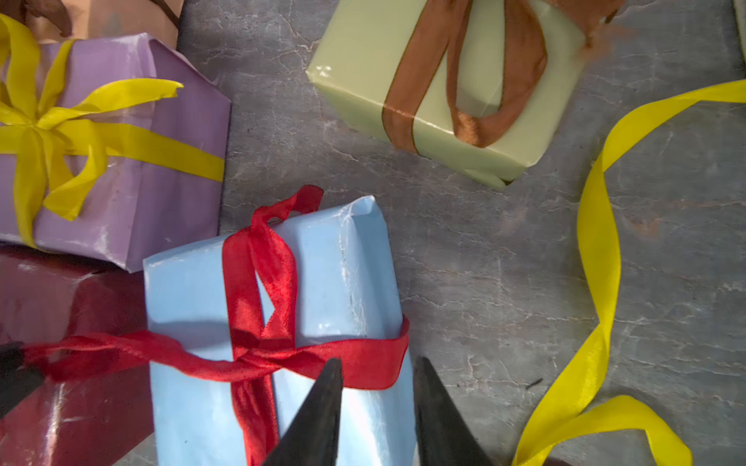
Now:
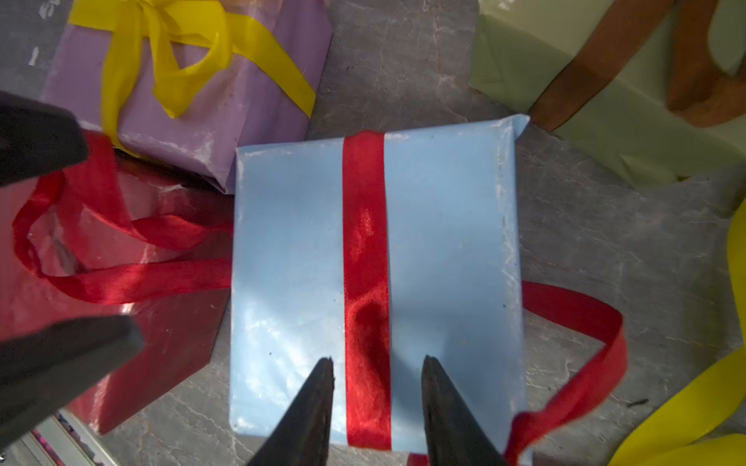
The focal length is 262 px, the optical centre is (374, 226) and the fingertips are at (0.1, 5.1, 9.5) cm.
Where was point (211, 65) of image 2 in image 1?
[88, 176]
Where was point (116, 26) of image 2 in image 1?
[19, 149]
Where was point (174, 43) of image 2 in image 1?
[68, 156]
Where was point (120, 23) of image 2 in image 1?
[22, 146]
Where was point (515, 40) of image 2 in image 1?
[343, 97]
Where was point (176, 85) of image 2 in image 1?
[65, 196]
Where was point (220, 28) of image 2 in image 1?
[92, 142]
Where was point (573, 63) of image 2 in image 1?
[385, 109]
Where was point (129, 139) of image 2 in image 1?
[43, 243]
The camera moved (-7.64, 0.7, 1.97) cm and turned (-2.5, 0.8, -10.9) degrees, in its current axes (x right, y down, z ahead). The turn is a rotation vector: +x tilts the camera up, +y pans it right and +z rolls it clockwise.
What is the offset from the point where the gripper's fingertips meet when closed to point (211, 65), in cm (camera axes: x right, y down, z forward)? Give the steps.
In image 1: (88, 176)
Lens distortion: small
Without the rotation = (88, 176) rotated by (2.5, -0.8, 10.9) degrees = (92, 108)
Parallax in x = 92 - 211 = -119 px
Pixels from centre = 92 - 374 = -282 px
Depth = (focal length × move right - pixels from centre × move ahead) / parallax = (262 × (-7.64) - (-282) × 1.97) / (-119) = (-2001.68 - (-555.54)) / (-119) = -1446.14 / (-119) = 12.2 cm
Right of the camera ≈ -7.7 cm
Down from the camera ≈ -7.0 cm
From the fingertips = (right, down, depth) - fingertips = (-7.7, -7.0, 12.2) - (0.1, 5.1, 9.5) = (-7.8, -12.1, 2.7) cm
Between the fingers? no
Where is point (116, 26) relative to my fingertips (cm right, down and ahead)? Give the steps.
In image 1: (19, 149)
Lens distortion: small
Without the rotation = (19, 149) rotated by (2.5, -0.8, 10.9) degrees = (24, 66)
Parallax in x = 24 - 116 = -92 px
Pixels from centre = 24 - 374 = -350 px
Depth = (focal length × move right - pixels from centre × move ahead) / parallax = (262 × (-7.64) - (-350) × 1.97) / (-92) = (-2001.68 - (-689.5)) / (-92) = -1312.18 / (-92) = 14.3 cm
Right of the camera ≈ -14.2 cm
Down from the camera ≈ -10.2 cm
From the fingertips = (right, down, depth) - fingertips = (-14.2, -10.2, 14.3) - (0.1, 5.1, 9.5) = (-14.3, -15.3, 4.8) cm
Between the fingers? no
